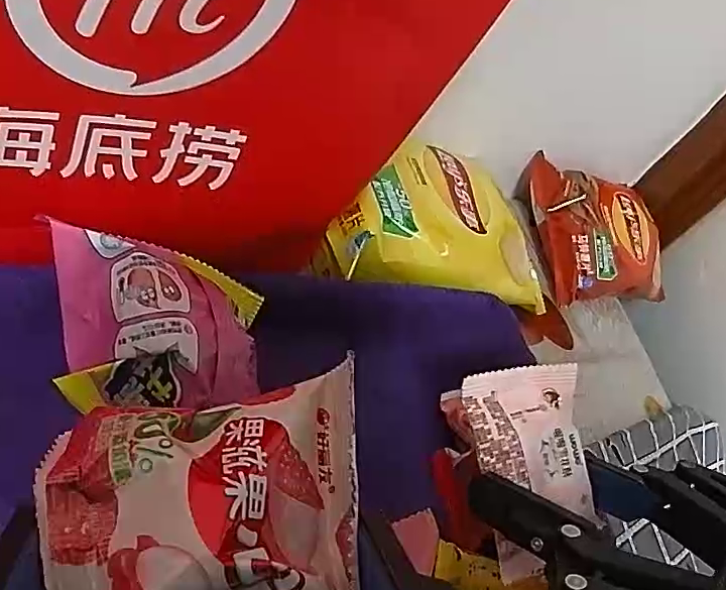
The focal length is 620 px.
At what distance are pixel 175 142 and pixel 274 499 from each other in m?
0.136

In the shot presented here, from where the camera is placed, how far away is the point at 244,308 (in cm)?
25.9

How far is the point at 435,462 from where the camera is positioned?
297 mm

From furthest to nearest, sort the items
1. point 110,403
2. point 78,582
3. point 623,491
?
point 623,491 > point 110,403 > point 78,582

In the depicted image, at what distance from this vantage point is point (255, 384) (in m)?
0.207

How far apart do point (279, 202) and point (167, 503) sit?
0.161 m

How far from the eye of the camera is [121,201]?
20.7 cm

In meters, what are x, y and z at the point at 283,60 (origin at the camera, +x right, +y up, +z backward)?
(-0.022, 0.075, -0.187)

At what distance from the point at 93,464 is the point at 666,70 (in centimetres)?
52.8

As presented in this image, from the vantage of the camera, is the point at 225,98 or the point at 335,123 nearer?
the point at 225,98

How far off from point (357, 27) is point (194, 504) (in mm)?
153

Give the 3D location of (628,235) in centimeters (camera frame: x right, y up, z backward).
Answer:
(24.5, 5.8, -52.8)

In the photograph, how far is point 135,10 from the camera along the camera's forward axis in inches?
5.98

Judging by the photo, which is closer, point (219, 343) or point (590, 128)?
point (219, 343)

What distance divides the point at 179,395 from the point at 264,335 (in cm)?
9.5

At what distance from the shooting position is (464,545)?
271mm

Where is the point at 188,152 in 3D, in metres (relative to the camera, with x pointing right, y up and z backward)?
(-0.058, 0.049, -0.203)

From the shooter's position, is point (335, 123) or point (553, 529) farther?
point (335, 123)

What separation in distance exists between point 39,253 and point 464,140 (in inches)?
12.92

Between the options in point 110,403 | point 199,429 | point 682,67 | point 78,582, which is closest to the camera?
point 78,582

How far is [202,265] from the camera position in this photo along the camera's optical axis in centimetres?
22.9

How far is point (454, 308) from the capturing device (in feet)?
1.101

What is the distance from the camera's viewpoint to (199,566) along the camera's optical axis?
3.63 inches
